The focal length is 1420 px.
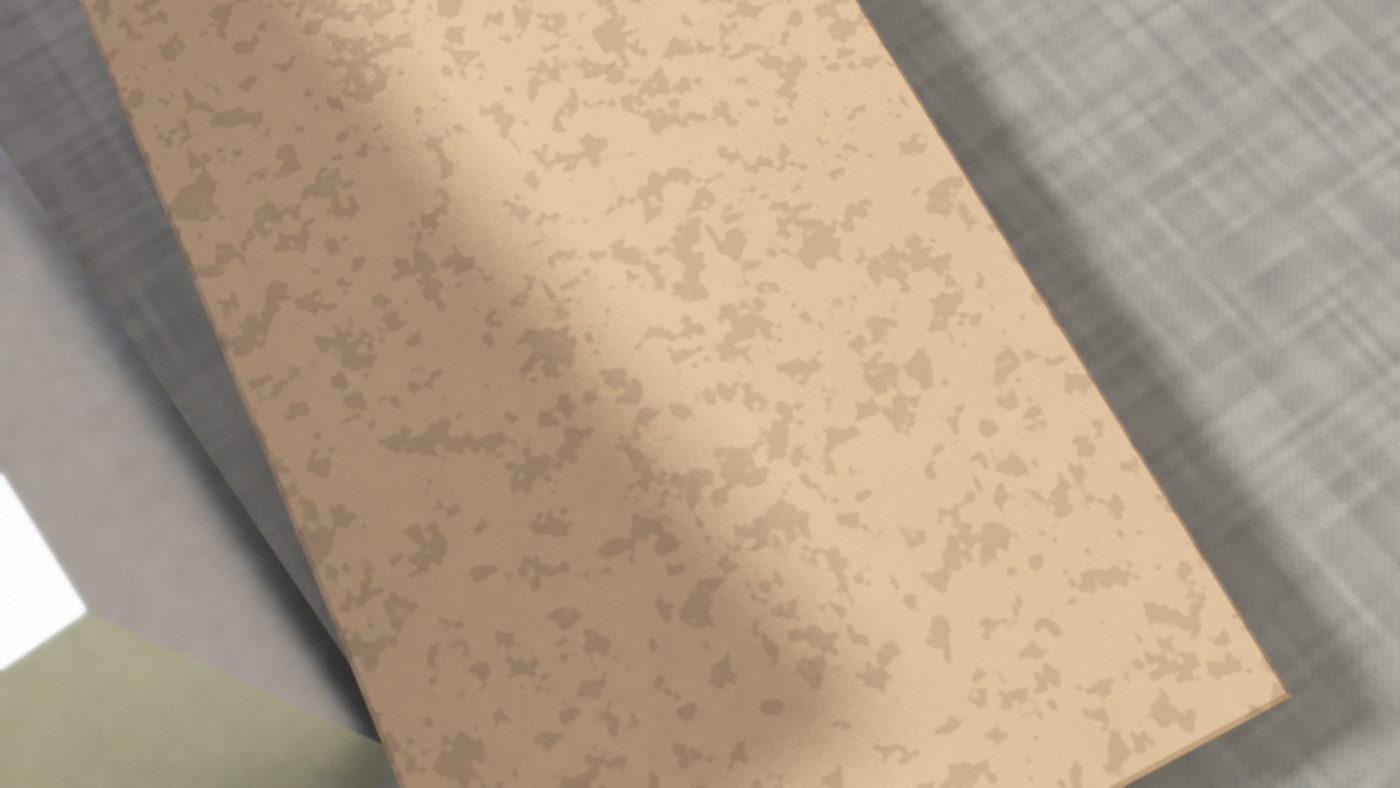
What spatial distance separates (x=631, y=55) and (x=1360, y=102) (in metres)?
0.133

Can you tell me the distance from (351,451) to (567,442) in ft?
0.097

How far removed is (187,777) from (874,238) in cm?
11.5

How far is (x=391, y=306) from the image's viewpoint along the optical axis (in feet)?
0.664

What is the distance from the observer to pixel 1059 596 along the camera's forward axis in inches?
7.39

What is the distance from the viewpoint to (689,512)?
0.192 meters

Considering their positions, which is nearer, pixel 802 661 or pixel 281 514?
pixel 802 661

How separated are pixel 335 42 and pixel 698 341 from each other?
0.074m

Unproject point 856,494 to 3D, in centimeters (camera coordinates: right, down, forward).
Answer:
(2.1, 1.4, 19.3)

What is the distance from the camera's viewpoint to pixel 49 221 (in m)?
0.244

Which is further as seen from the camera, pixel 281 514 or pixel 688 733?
pixel 281 514

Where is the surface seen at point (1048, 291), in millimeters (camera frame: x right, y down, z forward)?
(59, -17, 241)

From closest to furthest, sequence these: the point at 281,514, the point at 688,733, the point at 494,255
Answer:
the point at 688,733 → the point at 494,255 → the point at 281,514

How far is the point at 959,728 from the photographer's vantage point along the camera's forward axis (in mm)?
182

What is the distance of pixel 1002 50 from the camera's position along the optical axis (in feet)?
0.844

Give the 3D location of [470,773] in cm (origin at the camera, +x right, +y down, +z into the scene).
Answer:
(-2.9, 4.8, 18.1)

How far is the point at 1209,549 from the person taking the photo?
227 millimetres

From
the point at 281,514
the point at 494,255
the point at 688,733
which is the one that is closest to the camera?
the point at 688,733

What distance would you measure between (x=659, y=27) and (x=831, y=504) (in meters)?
0.079

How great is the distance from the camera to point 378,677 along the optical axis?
7.28 inches

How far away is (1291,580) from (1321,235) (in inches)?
2.42

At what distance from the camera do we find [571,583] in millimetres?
189
